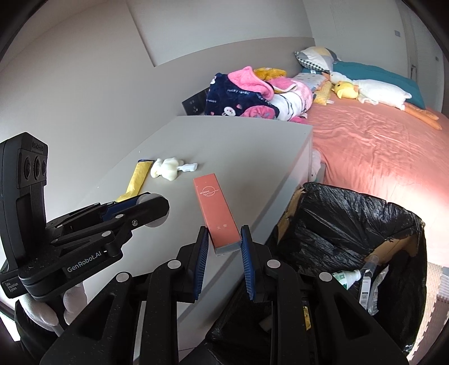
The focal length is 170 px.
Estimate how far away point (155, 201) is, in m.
0.142
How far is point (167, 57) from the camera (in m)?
0.474
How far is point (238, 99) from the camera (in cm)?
54.6
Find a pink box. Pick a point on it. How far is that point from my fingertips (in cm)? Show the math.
Where the fingertips would meet: pixel (226, 236), depth ≈ 12.9 cm
Pink box: pixel (226, 240), depth ≈ 11.0 cm
Forward = object depth - fingertip depth = 11.0 - 12.9 = -1.9 cm
Right of the fingertips ≈ 0.0 cm
Down from the fingertips ≈ -0.3 cm
Distance = √(forward² + right² + down²) = √((-1.9)² + 0.0² + (-0.3)²) = 1.9 cm
